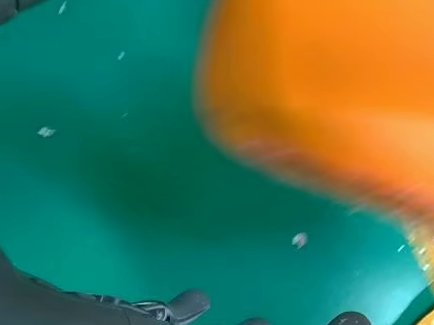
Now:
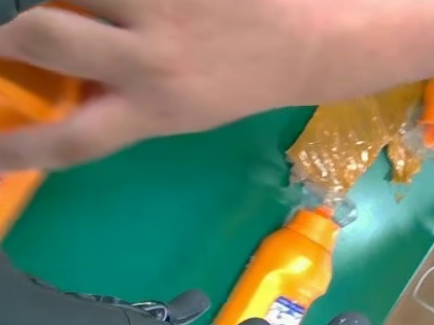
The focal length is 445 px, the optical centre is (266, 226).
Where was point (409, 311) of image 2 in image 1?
out of view
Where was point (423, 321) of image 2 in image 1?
out of view
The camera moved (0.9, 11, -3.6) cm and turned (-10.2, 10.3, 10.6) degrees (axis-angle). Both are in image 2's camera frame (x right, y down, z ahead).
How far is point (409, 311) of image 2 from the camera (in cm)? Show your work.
Match in image 1: out of view, so can't triangulate
Depth by eye ≈ 72.0 cm
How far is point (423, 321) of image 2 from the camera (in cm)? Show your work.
Match in image 1: out of view, so can't triangulate
Depth by eye ≈ 70.7 cm
